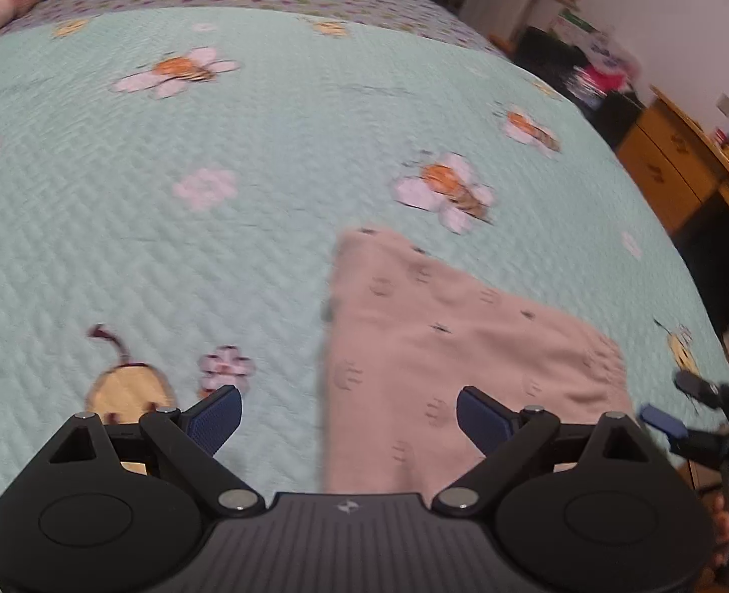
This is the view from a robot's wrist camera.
Is the surface at (276, 357) less than 10 centimetres out from the lens? Nope.
What is the distance between the camera and the surface at (520, 256), in centimeters? Roughly is fine. Digits only. 34
How far is the surface at (276, 357) located from the surface at (553, 216), in centimeters? Roughly is fine. Digits only. 36
depth of the surface at (559, 42)
Use centimeters. Roughly is fine. Digits only. 128
How far back from the lens is the surface at (553, 216), in centimeters? Roughly is fine. Digits only. 41
